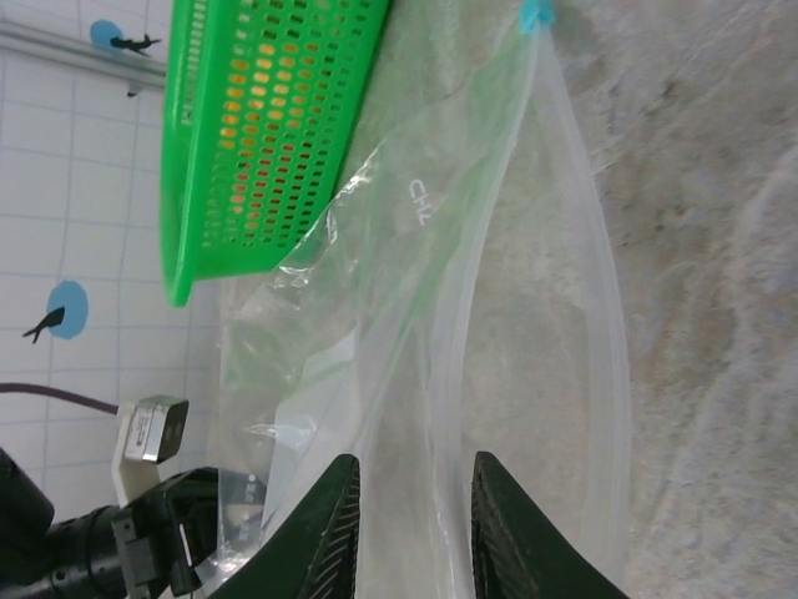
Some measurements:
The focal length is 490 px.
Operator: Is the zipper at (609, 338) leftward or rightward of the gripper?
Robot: Right, no doubt.
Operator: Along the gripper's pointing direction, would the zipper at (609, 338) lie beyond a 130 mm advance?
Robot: nope
